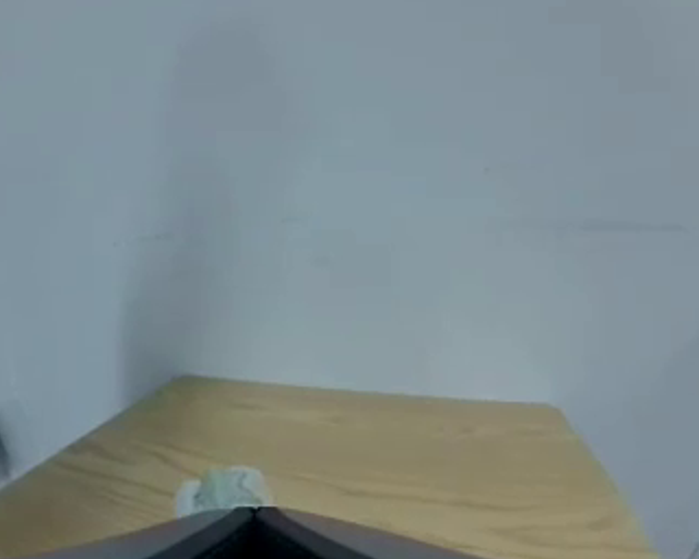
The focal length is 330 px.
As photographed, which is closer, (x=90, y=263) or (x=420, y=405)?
(x=420, y=405)

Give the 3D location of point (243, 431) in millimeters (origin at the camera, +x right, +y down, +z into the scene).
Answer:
(-124, 184, 357)

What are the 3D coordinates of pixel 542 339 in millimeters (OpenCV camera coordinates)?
(264, 71, 436)

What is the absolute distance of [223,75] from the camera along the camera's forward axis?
45.0cm

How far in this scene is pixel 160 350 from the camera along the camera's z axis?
1.675ft

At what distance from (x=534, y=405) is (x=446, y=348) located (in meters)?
0.154

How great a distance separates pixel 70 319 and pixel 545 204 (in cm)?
85.1

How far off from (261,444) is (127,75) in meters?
0.637

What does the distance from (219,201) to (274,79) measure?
0.194m

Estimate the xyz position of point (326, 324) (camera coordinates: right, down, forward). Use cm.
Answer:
(-3.1, 6.3, 47.1)

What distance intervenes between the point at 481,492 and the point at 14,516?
17.71 inches

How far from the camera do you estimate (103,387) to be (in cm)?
53.3

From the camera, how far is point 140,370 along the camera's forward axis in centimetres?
51.9

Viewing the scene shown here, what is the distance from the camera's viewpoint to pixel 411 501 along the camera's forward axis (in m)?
0.256

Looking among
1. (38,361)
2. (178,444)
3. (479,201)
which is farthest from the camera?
(38,361)

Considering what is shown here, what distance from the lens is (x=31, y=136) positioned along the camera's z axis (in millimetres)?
502

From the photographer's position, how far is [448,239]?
440 millimetres

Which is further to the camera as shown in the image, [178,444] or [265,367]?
[265,367]

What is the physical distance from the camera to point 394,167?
1.443 ft

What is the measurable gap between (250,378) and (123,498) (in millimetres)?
292

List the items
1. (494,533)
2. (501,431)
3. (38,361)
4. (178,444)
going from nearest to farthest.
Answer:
(494,533), (178,444), (501,431), (38,361)

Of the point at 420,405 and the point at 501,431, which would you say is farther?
the point at 420,405

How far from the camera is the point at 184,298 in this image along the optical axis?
0.496 m
